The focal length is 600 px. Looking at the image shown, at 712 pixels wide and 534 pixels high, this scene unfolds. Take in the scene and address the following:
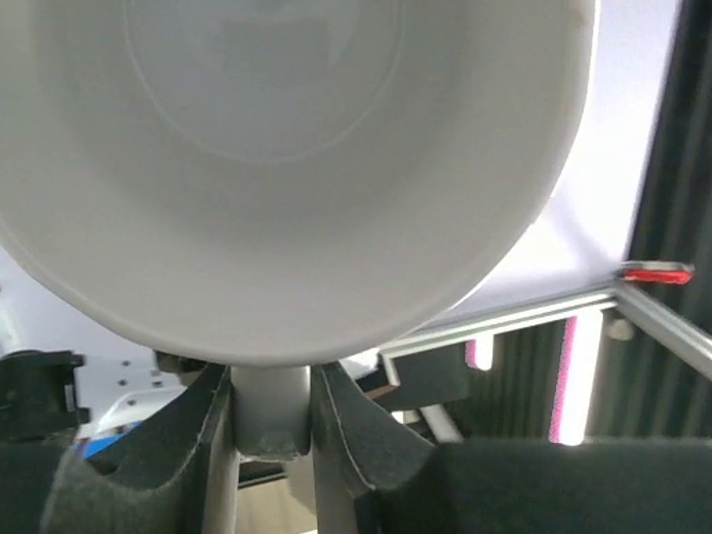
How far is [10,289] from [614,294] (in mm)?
937

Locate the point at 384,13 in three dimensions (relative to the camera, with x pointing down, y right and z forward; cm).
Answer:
(-4.7, 0.5, 11.0)

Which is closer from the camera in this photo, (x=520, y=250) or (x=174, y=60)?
(x=174, y=60)

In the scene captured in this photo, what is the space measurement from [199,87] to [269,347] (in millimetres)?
55

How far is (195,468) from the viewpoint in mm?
79

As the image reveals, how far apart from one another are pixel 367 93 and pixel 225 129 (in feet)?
0.094

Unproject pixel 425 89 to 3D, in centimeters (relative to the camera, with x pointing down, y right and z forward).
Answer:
(-3.1, 1.2, 10.7)

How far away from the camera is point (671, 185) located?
269.5cm

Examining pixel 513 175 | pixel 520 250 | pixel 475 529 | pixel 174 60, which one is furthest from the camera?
pixel 520 250

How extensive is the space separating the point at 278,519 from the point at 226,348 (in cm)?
471.5

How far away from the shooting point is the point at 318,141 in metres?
0.117

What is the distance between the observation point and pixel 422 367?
103.4 centimetres

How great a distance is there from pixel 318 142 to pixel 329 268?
28mm

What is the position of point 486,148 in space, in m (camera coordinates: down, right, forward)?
(-0.019, 0.020, 0.097)

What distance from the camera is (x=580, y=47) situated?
0.082 meters

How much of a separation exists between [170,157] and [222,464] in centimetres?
5.9

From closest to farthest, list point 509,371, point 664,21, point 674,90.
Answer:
1. point 664,21
2. point 674,90
3. point 509,371

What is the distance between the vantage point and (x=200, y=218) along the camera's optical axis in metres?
0.109

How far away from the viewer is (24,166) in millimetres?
87

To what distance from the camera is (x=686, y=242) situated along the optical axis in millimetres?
2683

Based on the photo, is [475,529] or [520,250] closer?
[475,529]

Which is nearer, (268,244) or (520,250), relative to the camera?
(268,244)

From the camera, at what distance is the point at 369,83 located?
0.114 metres
